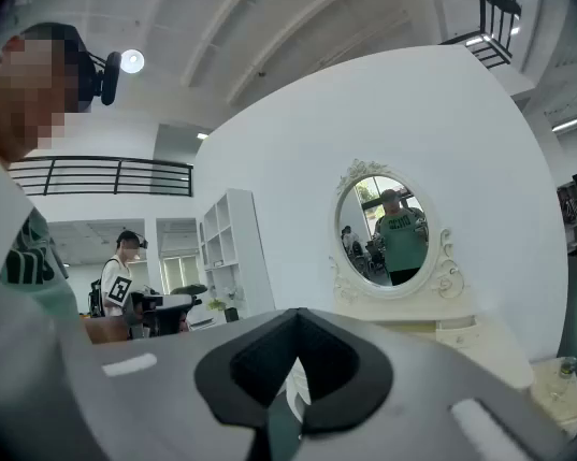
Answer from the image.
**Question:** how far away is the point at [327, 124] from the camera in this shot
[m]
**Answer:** 0.868

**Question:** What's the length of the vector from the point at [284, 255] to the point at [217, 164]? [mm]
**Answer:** 1625

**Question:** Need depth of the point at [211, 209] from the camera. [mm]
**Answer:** 1555

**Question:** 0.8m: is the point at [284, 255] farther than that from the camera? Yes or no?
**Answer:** yes

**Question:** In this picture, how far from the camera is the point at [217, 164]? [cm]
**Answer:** 200.2

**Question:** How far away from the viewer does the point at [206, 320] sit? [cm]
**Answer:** 125.1

